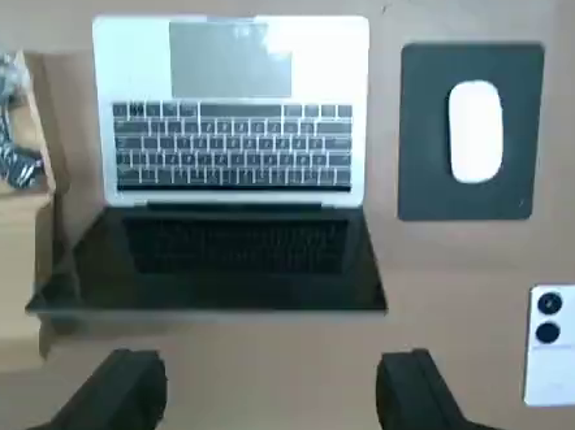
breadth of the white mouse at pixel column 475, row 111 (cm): 5.9
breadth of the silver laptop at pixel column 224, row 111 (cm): 20.7
